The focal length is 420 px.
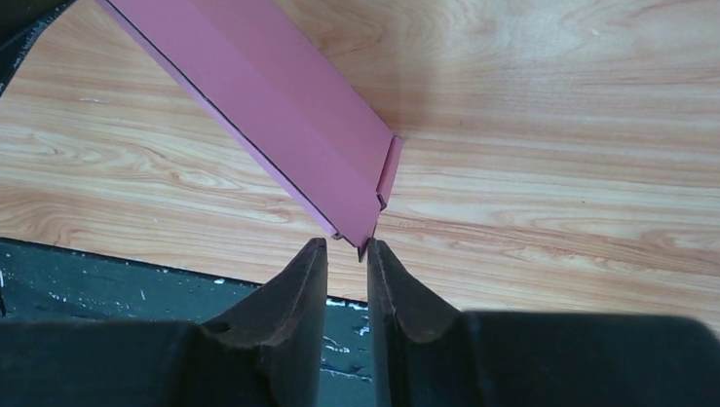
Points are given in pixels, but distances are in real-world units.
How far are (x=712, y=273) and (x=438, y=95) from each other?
17.1cm

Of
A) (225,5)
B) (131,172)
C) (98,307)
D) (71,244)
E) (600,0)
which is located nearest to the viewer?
(225,5)

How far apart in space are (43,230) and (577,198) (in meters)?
0.361

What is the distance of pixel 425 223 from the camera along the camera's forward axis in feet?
0.791

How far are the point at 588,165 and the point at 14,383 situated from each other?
22.8 cm

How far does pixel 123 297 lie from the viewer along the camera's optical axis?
0.317m

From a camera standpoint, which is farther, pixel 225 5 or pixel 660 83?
pixel 660 83

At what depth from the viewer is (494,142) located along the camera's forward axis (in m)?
0.212

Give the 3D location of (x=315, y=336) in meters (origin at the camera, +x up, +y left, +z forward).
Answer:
(-0.034, 0.011, 0.107)

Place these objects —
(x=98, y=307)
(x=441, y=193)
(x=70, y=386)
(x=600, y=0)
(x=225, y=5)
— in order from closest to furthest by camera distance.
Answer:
(x=70, y=386), (x=225, y=5), (x=600, y=0), (x=441, y=193), (x=98, y=307)

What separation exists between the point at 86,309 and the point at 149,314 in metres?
0.060

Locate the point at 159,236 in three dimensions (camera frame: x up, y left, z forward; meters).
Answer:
(-0.023, 0.139, 0.285)

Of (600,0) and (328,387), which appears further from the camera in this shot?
(328,387)

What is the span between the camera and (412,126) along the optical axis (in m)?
0.216

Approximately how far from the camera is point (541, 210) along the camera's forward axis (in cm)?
22.4

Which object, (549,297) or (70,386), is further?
(549,297)

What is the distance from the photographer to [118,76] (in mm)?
234

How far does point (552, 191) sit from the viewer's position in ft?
0.716

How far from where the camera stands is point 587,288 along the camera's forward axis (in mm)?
241

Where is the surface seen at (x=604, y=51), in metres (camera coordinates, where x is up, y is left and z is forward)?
(0.067, -0.107, 0.185)

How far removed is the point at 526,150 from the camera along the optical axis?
211 millimetres

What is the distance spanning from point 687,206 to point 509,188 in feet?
0.277

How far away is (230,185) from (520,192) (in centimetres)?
16.7
